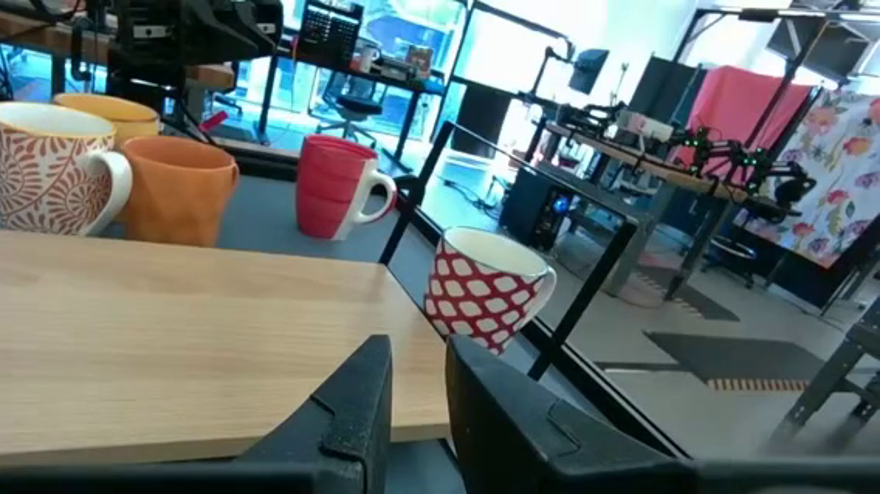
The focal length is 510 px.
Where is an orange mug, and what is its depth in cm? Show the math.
Position in the image: (186, 172)
Edge pixels: (132, 191), (233, 191)
Span in pixels = 233 - 132 = 101 px
True span ≈ 7.6 cm
Distance = focal length × true span / span in pixels = 510 × 7.6 / 101 = 38.4 cm
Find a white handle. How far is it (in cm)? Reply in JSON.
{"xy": [121, 172], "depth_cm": 36.0}
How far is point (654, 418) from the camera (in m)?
0.401
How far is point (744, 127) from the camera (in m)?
3.279
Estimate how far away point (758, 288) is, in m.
3.466
